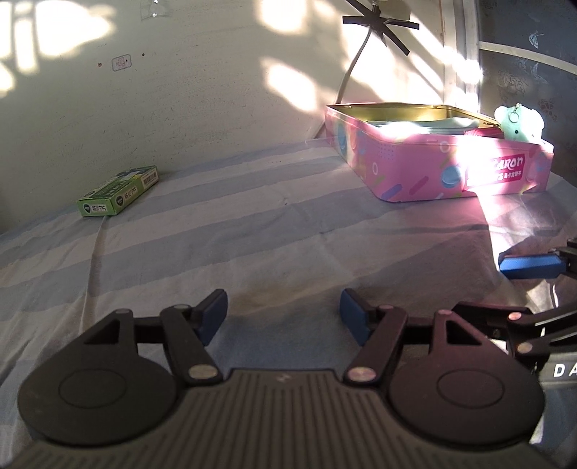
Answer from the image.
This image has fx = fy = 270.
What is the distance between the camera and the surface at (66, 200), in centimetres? Approximately 38.3 centimetres
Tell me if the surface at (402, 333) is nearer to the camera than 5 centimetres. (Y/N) N
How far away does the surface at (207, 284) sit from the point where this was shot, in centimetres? Approximately 18.7 centimetres
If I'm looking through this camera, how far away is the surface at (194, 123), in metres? Approximately 0.422 metres
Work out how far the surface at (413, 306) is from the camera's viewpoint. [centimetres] Approximately 15.1 centimetres
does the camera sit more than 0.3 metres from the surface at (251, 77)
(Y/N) Y
